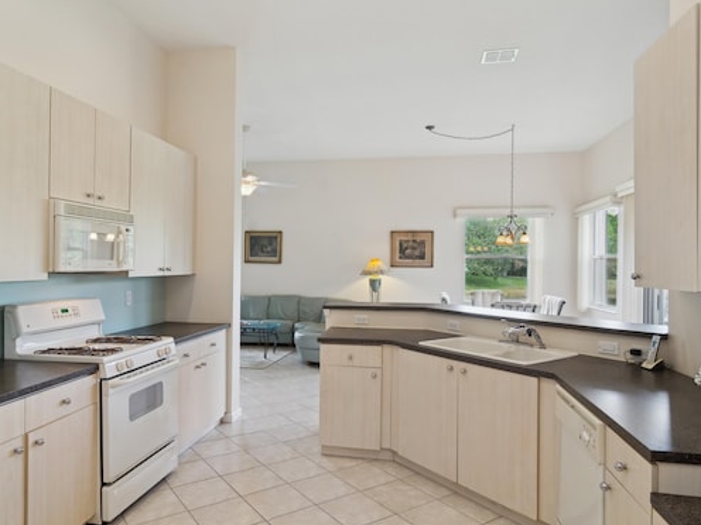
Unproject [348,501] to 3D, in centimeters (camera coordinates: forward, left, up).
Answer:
(269, 2, -141)

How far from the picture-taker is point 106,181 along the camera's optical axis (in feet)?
9.18

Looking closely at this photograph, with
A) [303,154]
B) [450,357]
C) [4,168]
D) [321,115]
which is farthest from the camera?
[303,154]

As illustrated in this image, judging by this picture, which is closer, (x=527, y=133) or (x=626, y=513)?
(x=626, y=513)

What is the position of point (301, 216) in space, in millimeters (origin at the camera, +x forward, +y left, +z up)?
(7827, 858, 790)

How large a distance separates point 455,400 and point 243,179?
3.59 meters

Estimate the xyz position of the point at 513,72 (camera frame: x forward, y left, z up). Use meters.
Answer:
(4.32, -1.48, 1.75)

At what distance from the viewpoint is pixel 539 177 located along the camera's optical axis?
737 centimetres

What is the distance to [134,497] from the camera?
245cm

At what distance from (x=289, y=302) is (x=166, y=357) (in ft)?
15.5

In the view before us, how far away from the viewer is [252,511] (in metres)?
2.53

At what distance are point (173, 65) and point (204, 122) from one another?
0.59 metres

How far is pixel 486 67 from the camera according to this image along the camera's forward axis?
13.8 ft

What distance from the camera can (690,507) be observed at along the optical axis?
50.7 inches

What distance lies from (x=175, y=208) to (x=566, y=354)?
2.91 metres

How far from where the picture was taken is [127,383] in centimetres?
238

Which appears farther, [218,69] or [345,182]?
[345,182]

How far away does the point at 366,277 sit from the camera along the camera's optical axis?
301 inches

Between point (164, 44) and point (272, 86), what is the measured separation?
1137mm

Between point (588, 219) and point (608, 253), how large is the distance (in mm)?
732

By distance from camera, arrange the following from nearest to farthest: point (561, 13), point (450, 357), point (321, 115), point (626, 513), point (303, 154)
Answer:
point (626, 513) → point (450, 357) → point (561, 13) → point (321, 115) → point (303, 154)

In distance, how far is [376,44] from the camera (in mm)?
3766

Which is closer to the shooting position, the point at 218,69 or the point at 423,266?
the point at 218,69
